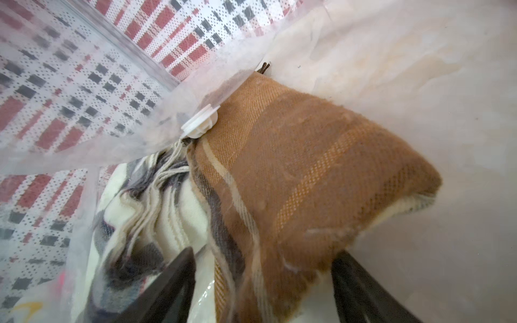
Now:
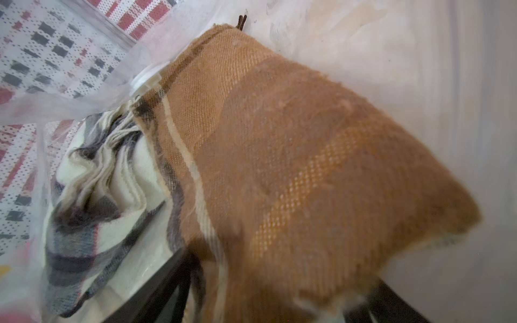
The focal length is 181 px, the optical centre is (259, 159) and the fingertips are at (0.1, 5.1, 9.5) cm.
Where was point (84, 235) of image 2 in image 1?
[132, 290]
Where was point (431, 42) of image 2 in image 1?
out of view
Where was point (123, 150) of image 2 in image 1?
[170, 192]
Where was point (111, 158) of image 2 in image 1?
[158, 200]
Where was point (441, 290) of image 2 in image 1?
out of view
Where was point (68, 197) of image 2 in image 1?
[119, 244]
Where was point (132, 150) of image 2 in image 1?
[178, 192]
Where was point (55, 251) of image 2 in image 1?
[99, 305]
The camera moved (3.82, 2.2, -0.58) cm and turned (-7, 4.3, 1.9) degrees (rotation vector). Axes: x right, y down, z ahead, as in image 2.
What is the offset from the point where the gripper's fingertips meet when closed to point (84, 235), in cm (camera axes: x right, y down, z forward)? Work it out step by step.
In image 1: (132, 290)
Lens distortion: small
Without the rotation = (132, 290) rotated by (7, -4.3, -1.9) degrees = (126, 269)
Shift in x = 126 - 84 = 42 px
Pixels from centre = 126 - 259 = -133 px
Depth = (focal length · move right - pixels from centre · move ahead) / shift = (181 · 3.82 - (-133) · (-0.58)) / 42 = (691.42 - 77.14) / 42 = 614.28 / 42 = 14.6 cm
Right of the camera ≈ -14.2 cm
Down from the camera ≈ 5.7 cm
Offset = (right, down, depth) - fingertips = (-14.2, 5.7, 14.6) - (0.1, 5.1, 9.5) = (-14.3, 0.6, 5.1) cm
Between the fingers? no
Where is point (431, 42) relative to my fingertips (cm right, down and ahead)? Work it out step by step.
In image 1: out of view, so can't triangulate
Depth by eye ≈ 11.7 cm
Right of the camera ≈ 11.2 cm
Down from the camera ≈ -7.1 cm
Offset = (right, down, depth) - fingertips = (11.2, -7.1, 11.7) - (0.1, 5.1, 9.5) = (11.1, -12.2, 2.2) cm
Between the fingers? no
